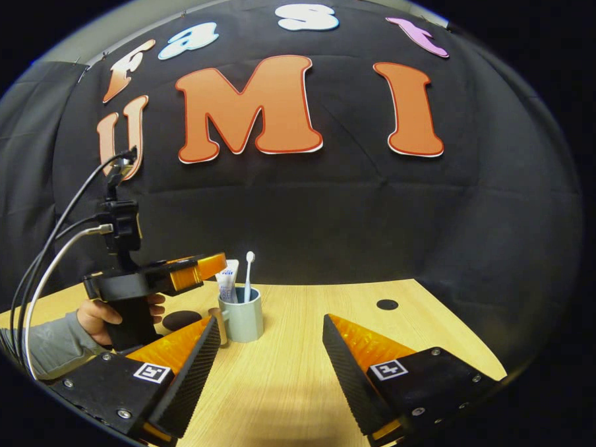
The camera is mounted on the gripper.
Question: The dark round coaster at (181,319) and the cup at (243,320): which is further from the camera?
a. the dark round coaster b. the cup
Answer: a. the dark round coaster

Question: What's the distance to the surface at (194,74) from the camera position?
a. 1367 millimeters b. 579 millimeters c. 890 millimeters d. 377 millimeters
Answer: d. 377 millimeters

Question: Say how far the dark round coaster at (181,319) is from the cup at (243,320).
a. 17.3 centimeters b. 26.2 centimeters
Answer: a. 17.3 centimeters

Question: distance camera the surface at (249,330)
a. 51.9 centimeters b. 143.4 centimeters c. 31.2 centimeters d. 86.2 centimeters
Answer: c. 31.2 centimeters

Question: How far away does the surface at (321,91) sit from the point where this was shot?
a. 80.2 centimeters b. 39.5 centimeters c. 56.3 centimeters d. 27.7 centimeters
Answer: b. 39.5 centimeters

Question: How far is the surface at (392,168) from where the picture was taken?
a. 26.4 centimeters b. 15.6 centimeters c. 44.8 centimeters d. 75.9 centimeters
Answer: c. 44.8 centimeters

